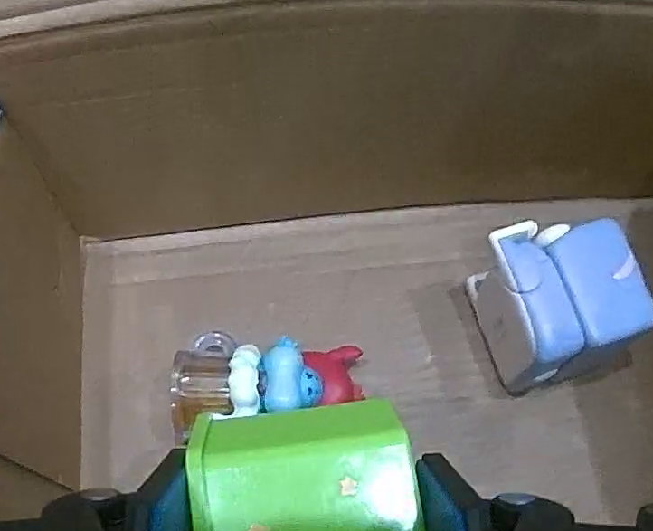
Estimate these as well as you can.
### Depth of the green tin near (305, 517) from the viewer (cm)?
13.5 centimetres

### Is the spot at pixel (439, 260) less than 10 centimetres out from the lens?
no

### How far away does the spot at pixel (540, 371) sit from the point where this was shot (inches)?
8.0 inches

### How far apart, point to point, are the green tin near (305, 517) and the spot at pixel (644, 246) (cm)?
19.0 centimetres

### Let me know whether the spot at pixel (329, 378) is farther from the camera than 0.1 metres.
yes

